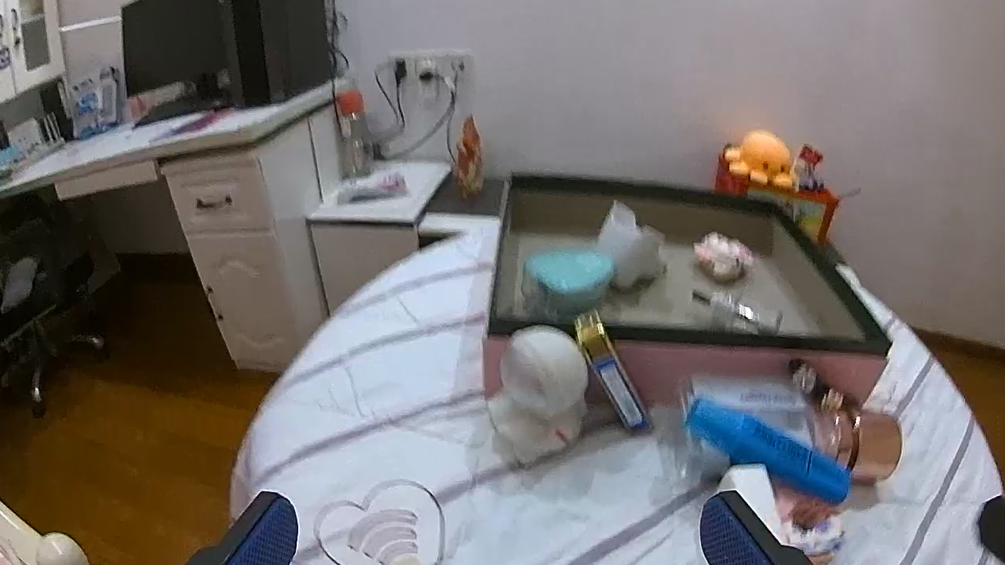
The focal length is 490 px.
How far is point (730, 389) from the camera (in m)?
0.264
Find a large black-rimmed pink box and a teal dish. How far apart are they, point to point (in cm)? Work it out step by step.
Large black-rimmed pink box: at (666, 338), depth ≈ 26.5 cm
Teal dish: at (574, 281), depth ≈ 33.6 cm
Gap across the image ≈ 5.9 cm
Depth gap = 33.6 − 26.5 = 7.1 cm
Distance = √(gap across the image² + depth gap²) = √(5.9² + 7.1²) = 9.2 cm
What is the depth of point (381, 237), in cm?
117.1
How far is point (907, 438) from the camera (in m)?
0.259
